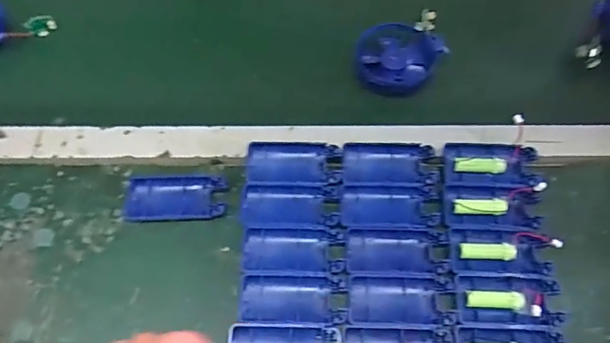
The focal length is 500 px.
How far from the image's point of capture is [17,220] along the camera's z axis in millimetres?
482

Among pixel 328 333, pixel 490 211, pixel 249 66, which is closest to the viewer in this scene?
pixel 328 333

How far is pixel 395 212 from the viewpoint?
484 millimetres

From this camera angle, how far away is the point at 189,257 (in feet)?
1.527

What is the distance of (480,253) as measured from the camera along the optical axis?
45.7cm

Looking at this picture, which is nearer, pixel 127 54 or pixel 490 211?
pixel 490 211

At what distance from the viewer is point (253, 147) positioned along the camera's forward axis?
50.9 cm

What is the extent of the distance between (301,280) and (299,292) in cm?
1.1

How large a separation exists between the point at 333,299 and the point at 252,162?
0.159m

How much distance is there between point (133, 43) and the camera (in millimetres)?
742

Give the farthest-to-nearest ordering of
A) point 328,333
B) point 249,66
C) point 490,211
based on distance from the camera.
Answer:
point 249,66, point 490,211, point 328,333

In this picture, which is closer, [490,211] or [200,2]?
[490,211]

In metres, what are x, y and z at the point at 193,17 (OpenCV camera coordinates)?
(-0.166, -0.231, 0.743)

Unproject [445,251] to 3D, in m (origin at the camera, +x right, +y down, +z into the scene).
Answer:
(0.132, 0.075, 0.465)

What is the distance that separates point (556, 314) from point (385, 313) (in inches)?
5.82

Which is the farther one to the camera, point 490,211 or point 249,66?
point 249,66

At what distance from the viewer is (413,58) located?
22.10 inches

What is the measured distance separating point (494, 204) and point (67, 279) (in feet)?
1.339

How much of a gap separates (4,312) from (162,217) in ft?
0.515

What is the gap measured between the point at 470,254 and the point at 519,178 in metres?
0.102

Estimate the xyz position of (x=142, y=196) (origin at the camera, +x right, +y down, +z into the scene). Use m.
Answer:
(-0.160, 0.025, 0.490)

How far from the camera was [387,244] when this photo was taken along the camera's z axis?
18.55 inches

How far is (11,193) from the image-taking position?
49.5cm
